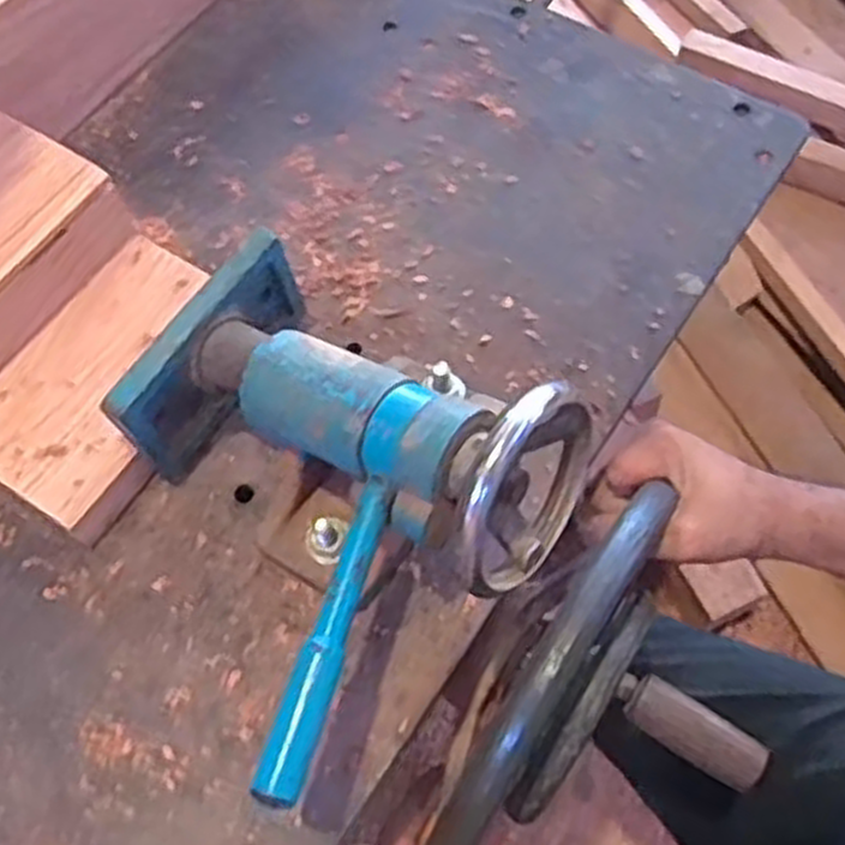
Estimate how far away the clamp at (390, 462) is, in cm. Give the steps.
Edge pixels: (588, 442), (250, 784)
Real size ≈ 22.5 cm
Size in the image = √((588 − 250)² + (784 − 442)²) = 481 px
Focal length ≈ 930 px
Depth = focal length × real size ÷ size in the image = 930 × 22.5 ÷ 481 = 43.5 cm
